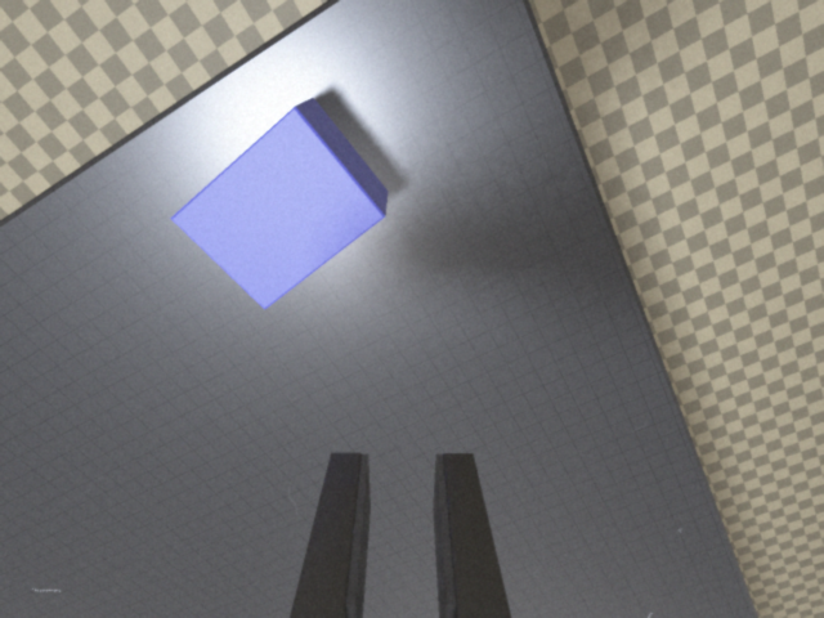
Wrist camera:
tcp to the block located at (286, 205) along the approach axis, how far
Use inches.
2.5 in in the pointing direction.
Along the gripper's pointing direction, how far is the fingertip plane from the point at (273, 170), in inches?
Roughly 2.5 in ahead of the tips.
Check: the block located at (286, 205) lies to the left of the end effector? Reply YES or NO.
YES
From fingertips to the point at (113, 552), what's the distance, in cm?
My estimate: 22.1 cm.
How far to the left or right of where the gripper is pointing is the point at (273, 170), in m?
0.033 m left or so.
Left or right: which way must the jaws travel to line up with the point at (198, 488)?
Left.
